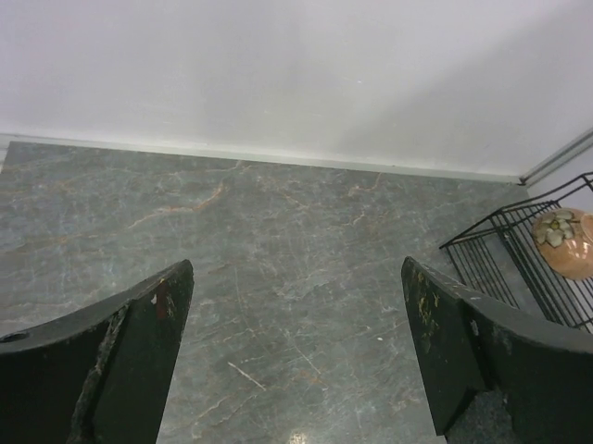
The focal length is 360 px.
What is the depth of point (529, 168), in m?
0.93
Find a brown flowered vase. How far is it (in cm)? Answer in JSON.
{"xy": [562, 231], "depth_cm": 59.4}
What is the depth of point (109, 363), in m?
0.08
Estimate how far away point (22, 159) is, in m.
0.58
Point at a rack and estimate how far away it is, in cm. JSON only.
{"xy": [497, 259], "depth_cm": 77.4}
